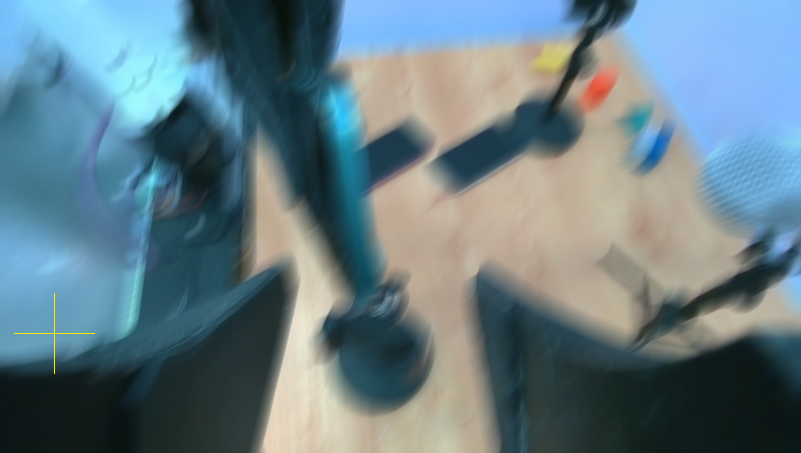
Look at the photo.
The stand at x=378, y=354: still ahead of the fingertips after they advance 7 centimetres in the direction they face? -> No
